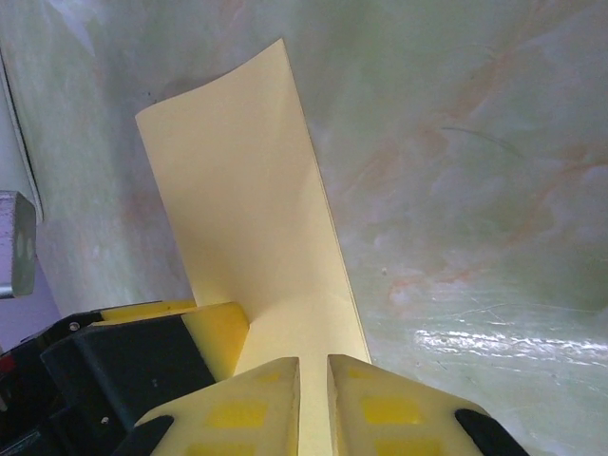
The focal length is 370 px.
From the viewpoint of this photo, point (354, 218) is thirteen centimetres away.
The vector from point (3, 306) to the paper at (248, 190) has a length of sixty-three centimetres.
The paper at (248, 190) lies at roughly seventeen centimetres from the camera.
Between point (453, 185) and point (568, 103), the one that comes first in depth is point (568, 103).
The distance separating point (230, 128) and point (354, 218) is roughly seven centimetres.
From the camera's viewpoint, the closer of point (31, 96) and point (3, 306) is point (31, 96).
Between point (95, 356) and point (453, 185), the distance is thirteen centimetres.
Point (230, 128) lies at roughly sixteen centimetres from the camera.
